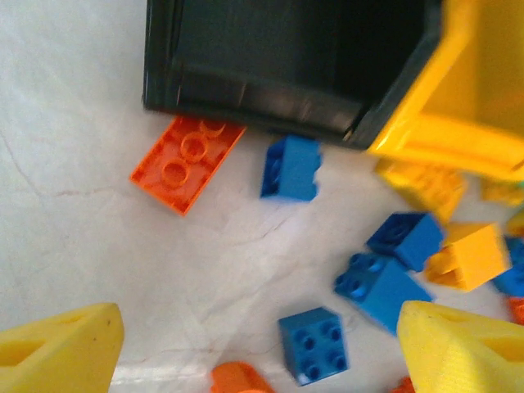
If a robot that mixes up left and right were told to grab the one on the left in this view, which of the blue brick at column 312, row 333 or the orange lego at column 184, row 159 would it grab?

the blue brick

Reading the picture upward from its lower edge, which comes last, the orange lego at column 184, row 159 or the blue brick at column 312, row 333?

the orange lego

